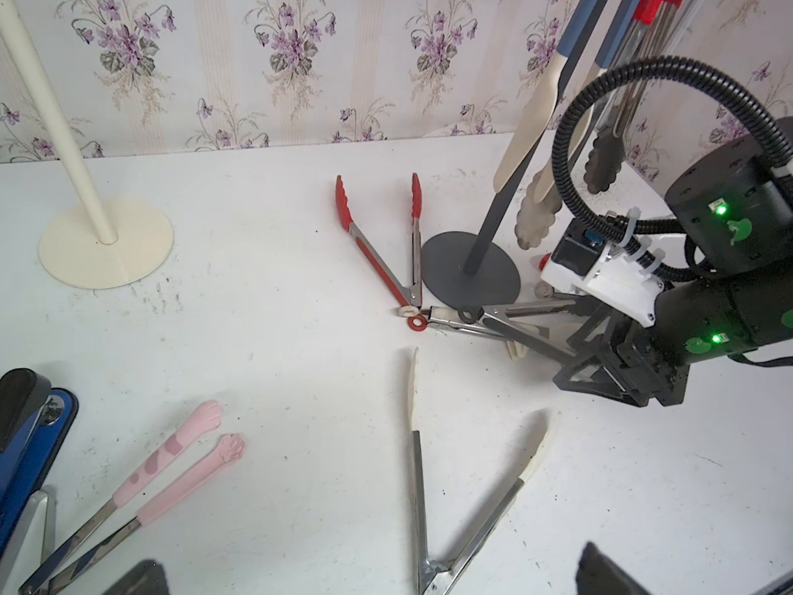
If the robot turned its wrist camera as little as possible so that the blue stapler @ x=27, y=416 just slipped out of view, would it turn left or right? Answer in JSON.

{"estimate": "right"}

Gripper yanks the blue stapler @ x=27, y=416 sideways, camera view: which way does it go, right or left? Answer in JSON.

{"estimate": "right"}

